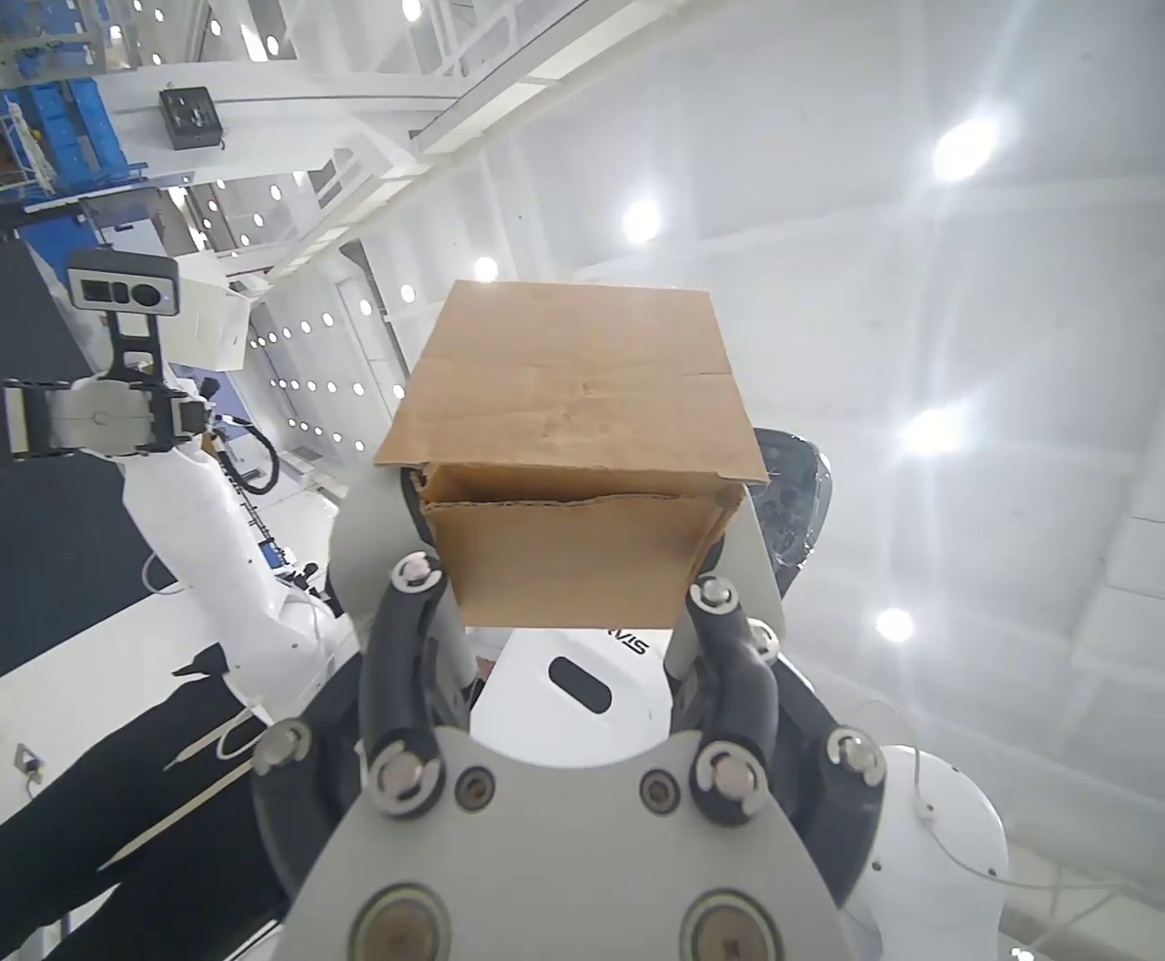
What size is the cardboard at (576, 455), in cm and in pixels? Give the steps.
Actual span: about 8.5 cm
Edges: (378, 452), (762, 459)
Span in pixels = sqrt((762 - 378)^2 + (459 - 452)^2) = 384 px
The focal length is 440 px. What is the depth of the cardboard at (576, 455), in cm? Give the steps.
Distance = focal length * actual span / span in pixels = 440 * 8.5 / 384 = 9.7 cm
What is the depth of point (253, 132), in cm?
494.5
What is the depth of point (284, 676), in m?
0.495
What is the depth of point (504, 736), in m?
0.366
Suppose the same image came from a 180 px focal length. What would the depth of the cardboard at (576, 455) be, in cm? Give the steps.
Distance = focal length * actual span / span in pixels = 180 * 8.5 / 384 = 4.0 cm
